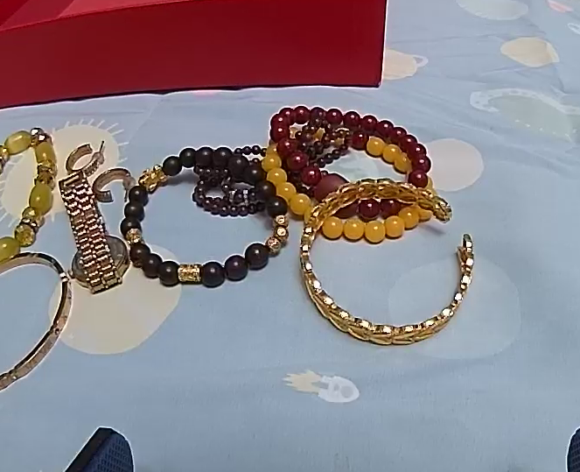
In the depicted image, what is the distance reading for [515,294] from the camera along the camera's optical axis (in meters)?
0.169

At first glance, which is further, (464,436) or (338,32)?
(338,32)

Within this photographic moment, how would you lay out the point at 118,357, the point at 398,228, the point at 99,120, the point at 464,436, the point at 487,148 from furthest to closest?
the point at 99,120 → the point at 487,148 → the point at 398,228 → the point at 118,357 → the point at 464,436

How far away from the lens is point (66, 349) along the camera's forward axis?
17.0 centimetres

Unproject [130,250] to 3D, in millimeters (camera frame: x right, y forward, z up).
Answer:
(-58, 193, -4)

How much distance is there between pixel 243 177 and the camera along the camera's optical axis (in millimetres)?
201

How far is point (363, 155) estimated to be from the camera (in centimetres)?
22.4

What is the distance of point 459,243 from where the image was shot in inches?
7.34

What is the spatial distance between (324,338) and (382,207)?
0.189 feet

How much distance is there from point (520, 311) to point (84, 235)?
0.162 metres

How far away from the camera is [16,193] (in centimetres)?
22.9

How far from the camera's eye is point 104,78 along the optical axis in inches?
10.45

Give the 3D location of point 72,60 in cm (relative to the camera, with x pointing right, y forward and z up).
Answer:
(-11.5, 25.7, 9.2)

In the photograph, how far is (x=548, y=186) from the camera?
20.3 cm

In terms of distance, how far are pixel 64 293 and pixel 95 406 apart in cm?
5.0

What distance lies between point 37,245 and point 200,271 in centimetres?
7.8

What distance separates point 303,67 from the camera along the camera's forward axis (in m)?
0.254

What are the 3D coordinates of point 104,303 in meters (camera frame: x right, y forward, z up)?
(-0.065, 0.182, -0.022)

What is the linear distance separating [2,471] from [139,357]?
6.0 cm

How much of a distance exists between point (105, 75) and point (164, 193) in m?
0.093

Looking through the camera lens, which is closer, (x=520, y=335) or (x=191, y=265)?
(x=520, y=335)

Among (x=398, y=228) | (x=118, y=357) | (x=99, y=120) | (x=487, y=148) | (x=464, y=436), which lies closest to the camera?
(x=464, y=436)

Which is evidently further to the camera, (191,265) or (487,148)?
(487,148)
